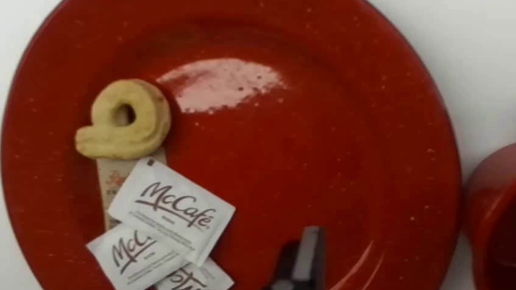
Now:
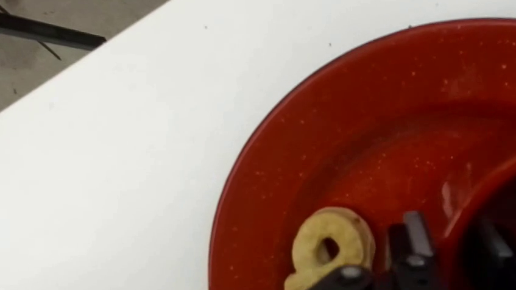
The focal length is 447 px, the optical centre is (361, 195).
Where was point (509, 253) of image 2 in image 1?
on the gripper
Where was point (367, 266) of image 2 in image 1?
[152, 138]
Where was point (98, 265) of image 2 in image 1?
out of view
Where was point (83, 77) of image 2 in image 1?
out of view
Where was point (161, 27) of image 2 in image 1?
out of view
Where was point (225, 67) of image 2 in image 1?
out of view
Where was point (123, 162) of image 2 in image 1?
out of view
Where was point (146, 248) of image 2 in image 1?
out of view
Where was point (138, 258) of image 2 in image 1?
out of view
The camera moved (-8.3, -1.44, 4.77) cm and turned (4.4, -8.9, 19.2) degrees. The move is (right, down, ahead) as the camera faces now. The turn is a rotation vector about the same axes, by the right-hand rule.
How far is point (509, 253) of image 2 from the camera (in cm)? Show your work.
Same point in image 1: it moves with the camera, so can't triangulate
Estimated depth ≈ 13.7 cm
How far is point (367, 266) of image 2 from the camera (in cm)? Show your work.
Same point in image 1: (152, 138)
Lens distortion: small
With the camera's turn undone = (152, 138) rotated by (-4.4, 8.9, -19.2) degrees = (230, 231)
Disparity in x = 230 − 367 = -137 px
Pixels from centre = 230 − 361 = -131 px
Depth = (focal length × move right − pixels from centre × move ahead) ÷ disparity = (447 × (-8.3) − (-131) × 4.77) ÷ (-137) = (-3710.1 − (-624.87)) ÷ (-137) = -3085.23 ÷ (-137) = 22.5 cm
